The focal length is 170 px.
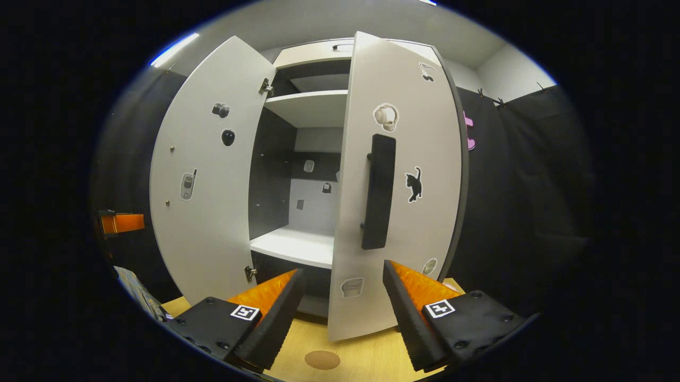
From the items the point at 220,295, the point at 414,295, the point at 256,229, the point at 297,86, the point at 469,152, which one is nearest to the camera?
the point at 414,295

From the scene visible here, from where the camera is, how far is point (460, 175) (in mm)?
284

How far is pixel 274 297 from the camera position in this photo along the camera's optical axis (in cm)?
8.9

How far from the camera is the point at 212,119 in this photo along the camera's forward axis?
227mm

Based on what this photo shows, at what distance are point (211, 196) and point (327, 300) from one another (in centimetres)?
48.1

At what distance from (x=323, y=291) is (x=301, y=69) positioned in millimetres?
861

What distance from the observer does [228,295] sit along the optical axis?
281mm

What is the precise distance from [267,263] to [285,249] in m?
0.151

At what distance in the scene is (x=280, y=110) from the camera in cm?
45.3

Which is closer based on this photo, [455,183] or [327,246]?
[455,183]

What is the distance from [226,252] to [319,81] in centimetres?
68.3

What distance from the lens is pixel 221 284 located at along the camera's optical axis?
268 mm

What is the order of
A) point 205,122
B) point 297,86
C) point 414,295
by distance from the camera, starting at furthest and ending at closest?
point 297,86, point 205,122, point 414,295

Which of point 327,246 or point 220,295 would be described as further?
point 327,246

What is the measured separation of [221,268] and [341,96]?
55.5 cm

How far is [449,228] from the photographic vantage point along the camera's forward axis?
0.292 metres

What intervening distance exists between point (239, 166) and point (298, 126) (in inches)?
14.89

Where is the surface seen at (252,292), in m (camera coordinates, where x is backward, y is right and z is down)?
(-0.090, -0.063, 0.078)

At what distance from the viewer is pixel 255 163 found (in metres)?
0.416

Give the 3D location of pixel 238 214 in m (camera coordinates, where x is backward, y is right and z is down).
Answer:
(-0.357, -0.247, 0.052)

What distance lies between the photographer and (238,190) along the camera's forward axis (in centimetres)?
35.1

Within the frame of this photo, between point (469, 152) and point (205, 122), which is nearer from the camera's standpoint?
point (205, 122)

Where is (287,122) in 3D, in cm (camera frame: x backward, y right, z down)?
(-56.8, -20.3, -31.2)
